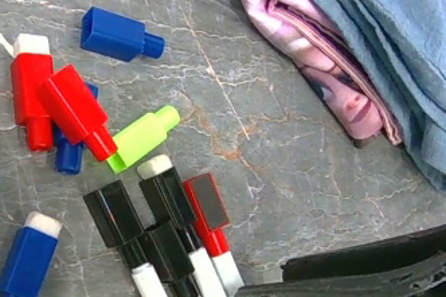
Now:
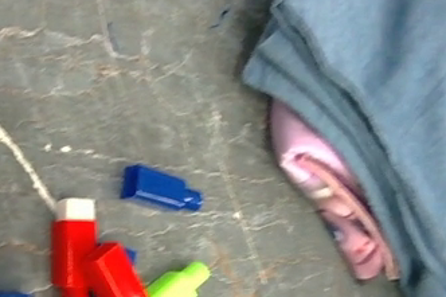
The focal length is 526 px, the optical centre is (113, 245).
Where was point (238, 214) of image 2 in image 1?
[210, 68]
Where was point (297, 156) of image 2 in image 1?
[264, 3]
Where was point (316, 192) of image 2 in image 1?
[292, 44]
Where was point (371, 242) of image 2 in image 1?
[362, 97]
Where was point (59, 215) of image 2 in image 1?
[15, 53]
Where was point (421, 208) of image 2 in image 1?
[405, 44]
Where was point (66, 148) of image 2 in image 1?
out of view
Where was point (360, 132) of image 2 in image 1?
out of view
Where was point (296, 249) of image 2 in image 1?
[280, 107]
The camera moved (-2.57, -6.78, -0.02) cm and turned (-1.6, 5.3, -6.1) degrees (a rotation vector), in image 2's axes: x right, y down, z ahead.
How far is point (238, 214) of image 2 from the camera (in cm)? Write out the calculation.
In image 1: (210, 68)
Lens distortion: small
With the camera's turn undone = (210, 68) rotated by (1.6, -5.3, 6.1) degrees = (180, 63)
Disparity in y = 63 - 214 = -151 px
Pixels from centre = 63 - 245 = -182 px
Depth = (focal length · move down - pixels from centre · move ahead) / disparity = (526 · (-6.78) - (-182) · (-0.02)) / (-151) = (-3566.28 - 3.64) / (-151) = -3569.92 / (-151) = 23.6 cm
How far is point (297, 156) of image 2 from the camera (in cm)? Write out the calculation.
In image 1: (264, 3)
Lens distortion: small
With the camera's turn undone = (264, 3) rotated by (1.6, -5.3, 6.1) degrees = (239, 6)
Disparity in y = 6 - 156 = -150 px
Pixels from centre = 6 - 245 = -239 px
Depth = (focal length · move down - pixels from centre · move ahead) / disparity = (526 · (-6.78) - (-239) · (-0.02)) / (-150) = (-3566.28 - 4.78) / (-150) = -3571.06 / (-150) = 23.8 cm
